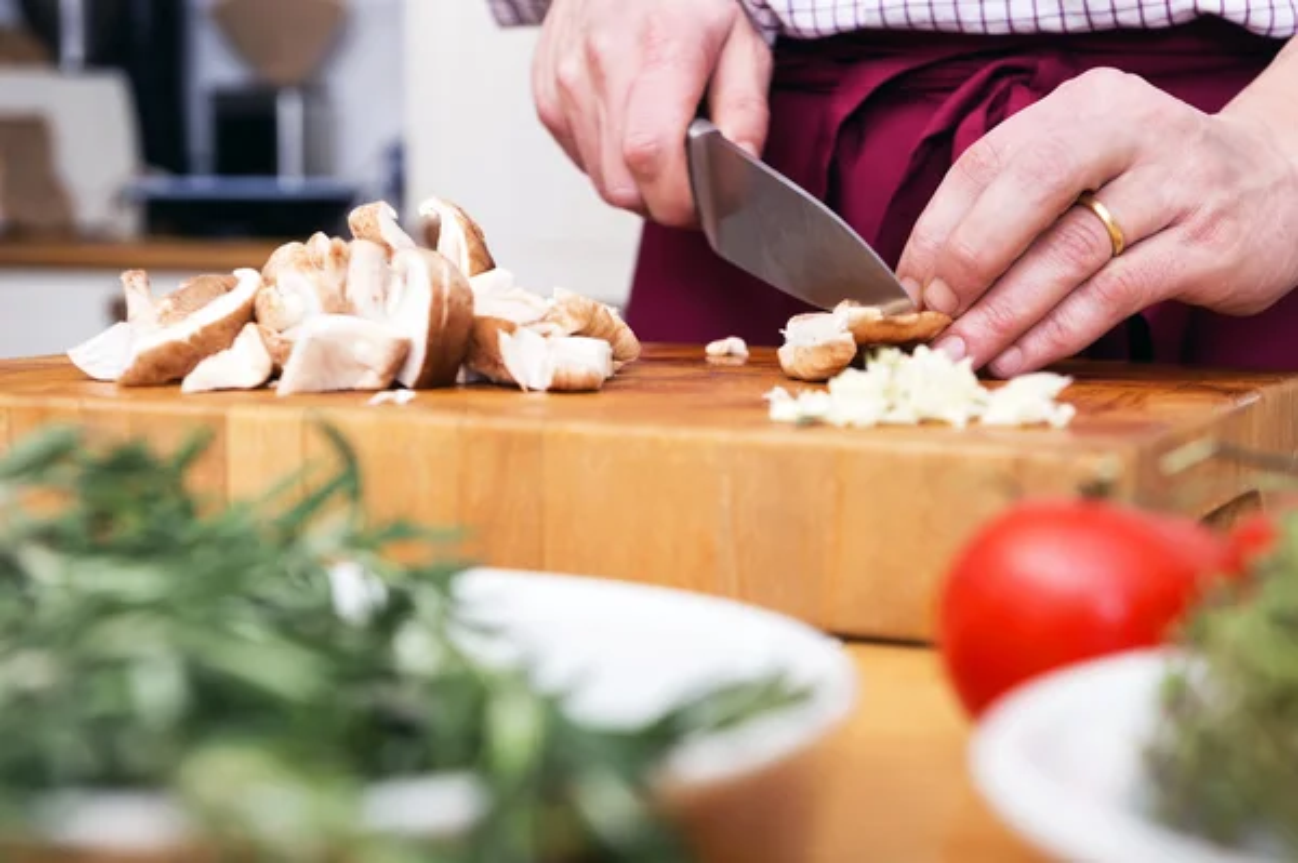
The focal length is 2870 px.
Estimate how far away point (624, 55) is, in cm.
109.3
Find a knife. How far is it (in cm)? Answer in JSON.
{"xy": [784, 230], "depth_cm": 104.1}
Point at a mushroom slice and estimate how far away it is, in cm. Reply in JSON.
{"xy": [191, 336], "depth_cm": 93.8}
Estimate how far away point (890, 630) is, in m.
0.813
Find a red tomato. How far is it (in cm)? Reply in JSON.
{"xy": [1067, 589], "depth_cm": 67.6}
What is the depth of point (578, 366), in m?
0.932
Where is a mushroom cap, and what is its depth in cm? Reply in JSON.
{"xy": [431, 316], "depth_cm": 93.1}
